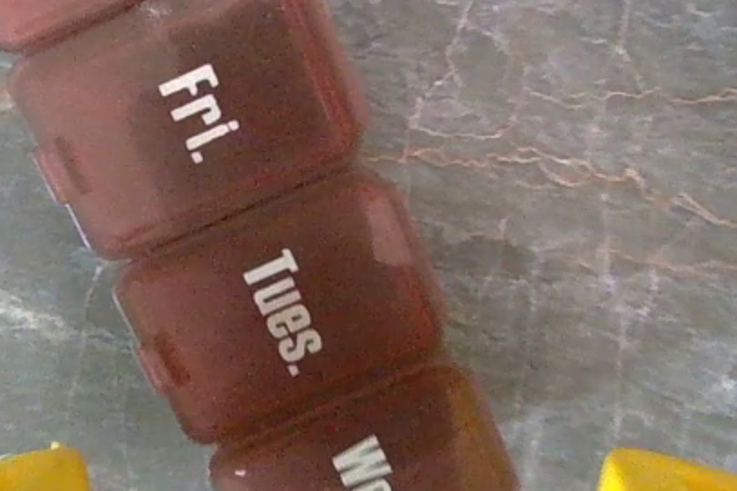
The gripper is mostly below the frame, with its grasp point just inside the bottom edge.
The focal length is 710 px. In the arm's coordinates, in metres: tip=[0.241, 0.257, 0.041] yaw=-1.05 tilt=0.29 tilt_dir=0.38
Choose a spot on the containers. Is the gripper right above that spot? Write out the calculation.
Containers: pixel (209, 205)
Where the gripper would land: (342, 456)
Gap right in the image ≈ -0.017 m
Gap up in the image ≈ 0.036 m
Image right, in the arm's axes = (cos(yaw), sin(yaw)) = (cos(-1.05), sin(-1.05)) = (0.498, -0.867)
Image up, in the arm's axes = (-sin(yaw), cos(yaw)) = (0.867, 0.498)
Move = gap right × image right + gap up × image up = -0.017 × (0.498, -0.867) + 0.036 × (0.867, 0.498) = (0.023, 0.033) m
Goal = tip + move = (0.241, 0.257) + (0.023, 0.033) = (0.264, 0.290) m
Length of the move = √(0.023² + 0.033²) = 0.040 m
Lined up (within 0.02 m)? 0.040 ≥ 0.02, so no
